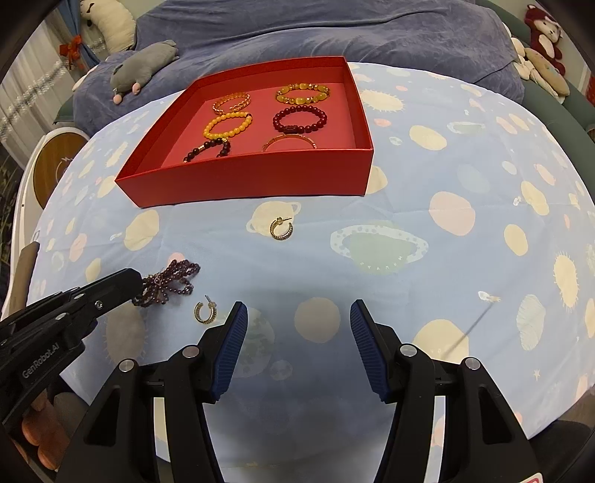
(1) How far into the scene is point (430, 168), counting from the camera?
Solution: Somewhere near 191mm.
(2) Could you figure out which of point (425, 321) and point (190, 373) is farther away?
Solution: That would be point (425, 321).
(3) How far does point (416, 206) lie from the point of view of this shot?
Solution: 174mm or so.
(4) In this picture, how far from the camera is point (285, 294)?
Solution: Roughly 157mm.
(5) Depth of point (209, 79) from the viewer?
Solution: That's 282mm.
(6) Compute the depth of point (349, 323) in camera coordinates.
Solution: That's 143mm.
